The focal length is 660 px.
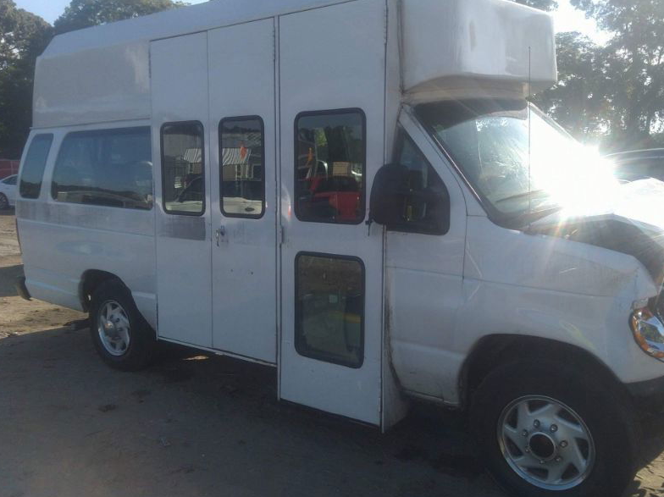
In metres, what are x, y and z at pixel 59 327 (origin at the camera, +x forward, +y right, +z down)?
(8.14, -3.26, 0.94)

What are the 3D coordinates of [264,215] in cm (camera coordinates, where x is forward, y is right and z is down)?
(468, -47, -23)

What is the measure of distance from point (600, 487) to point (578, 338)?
0.79 metres

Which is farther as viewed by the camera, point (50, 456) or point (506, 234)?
point (50, 456)

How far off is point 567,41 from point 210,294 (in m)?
18.7

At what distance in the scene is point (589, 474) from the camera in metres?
3.36

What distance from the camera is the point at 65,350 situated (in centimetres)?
714

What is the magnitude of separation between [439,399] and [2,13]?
50.9 meters

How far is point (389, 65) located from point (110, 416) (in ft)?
11.3

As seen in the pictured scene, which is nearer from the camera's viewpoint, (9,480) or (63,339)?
(9,480)

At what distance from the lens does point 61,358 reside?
6.83 metres

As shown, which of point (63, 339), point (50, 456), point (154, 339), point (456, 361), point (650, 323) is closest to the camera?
point (650, 323)

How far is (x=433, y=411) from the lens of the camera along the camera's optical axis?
16.5 feet

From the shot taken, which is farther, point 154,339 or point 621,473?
point 154,339

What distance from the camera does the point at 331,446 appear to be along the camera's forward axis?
180 inches

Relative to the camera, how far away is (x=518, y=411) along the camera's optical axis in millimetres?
3589

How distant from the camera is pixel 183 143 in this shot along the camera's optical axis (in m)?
5.30

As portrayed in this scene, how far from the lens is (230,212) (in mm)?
4946

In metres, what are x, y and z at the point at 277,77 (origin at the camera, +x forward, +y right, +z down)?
(4.52, -0.37, -1.17)

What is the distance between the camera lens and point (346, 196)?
165 inches

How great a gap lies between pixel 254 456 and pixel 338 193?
6.07 ft

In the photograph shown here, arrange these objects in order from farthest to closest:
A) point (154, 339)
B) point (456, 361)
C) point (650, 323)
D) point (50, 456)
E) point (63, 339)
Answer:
1. point (63, 339)
2. point (154, 339)
3. point (50, 456)
4. point (456, 361)
5. point (650, 323)

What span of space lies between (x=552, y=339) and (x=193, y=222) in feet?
9.79
